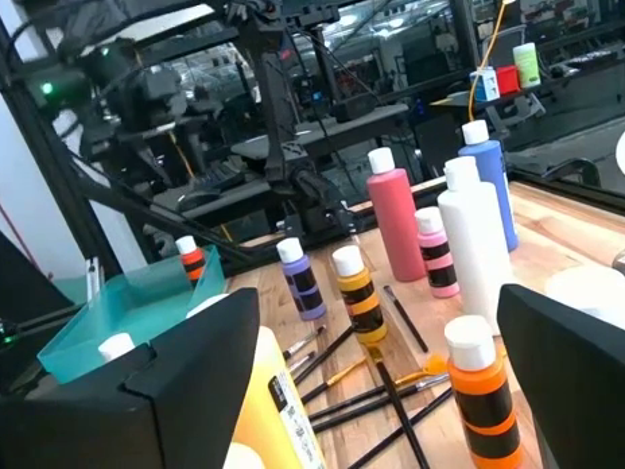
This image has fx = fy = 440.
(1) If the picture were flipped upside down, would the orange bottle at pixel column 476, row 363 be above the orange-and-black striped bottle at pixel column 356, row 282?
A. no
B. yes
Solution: B.
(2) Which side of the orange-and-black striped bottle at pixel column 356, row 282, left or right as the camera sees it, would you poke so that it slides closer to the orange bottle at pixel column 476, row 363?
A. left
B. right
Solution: A.
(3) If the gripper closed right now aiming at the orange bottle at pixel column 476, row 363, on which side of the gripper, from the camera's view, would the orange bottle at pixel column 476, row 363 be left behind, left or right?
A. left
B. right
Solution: B.
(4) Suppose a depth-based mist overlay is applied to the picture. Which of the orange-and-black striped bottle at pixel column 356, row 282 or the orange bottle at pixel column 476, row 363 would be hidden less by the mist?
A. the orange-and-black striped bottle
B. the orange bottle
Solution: B.
